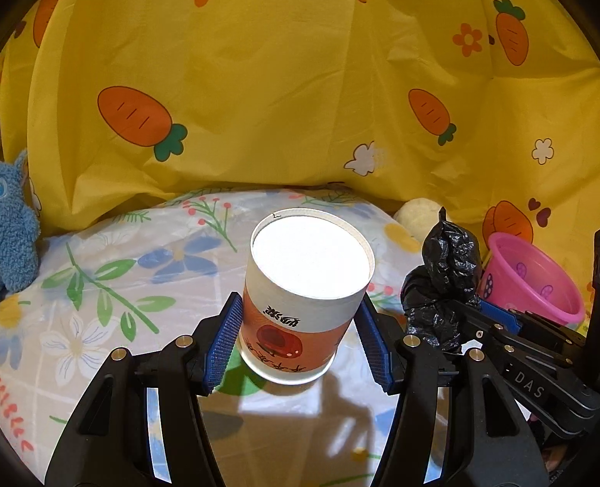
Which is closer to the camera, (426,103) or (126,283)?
(126,283)

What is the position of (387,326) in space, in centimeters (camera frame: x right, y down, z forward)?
(3.4, 3.3, 8.4)

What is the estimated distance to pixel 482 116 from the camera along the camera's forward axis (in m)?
0.391

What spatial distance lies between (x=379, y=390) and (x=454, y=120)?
566mm

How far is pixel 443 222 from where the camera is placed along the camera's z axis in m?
0.138

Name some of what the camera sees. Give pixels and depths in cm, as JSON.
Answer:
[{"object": "bag", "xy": [448, 270], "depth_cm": 13.1}]

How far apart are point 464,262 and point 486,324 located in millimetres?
46

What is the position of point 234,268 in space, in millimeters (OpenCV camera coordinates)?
(-76, 29, 266)

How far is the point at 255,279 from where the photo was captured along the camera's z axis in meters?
0.091

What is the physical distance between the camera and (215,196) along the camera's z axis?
342 mm

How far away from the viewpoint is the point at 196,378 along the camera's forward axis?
0.191 ft

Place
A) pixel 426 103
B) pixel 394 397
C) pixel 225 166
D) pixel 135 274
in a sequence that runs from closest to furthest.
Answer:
pixel 394 397, pixel 135 274, pixel 225 166, pixel 426 103

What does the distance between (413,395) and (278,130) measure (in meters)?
0.314

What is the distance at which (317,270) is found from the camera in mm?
89

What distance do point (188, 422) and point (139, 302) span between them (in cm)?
21.1

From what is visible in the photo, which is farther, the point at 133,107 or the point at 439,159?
the point at 439,159

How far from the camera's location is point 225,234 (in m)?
0.307

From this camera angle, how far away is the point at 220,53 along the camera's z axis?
0.695 feet
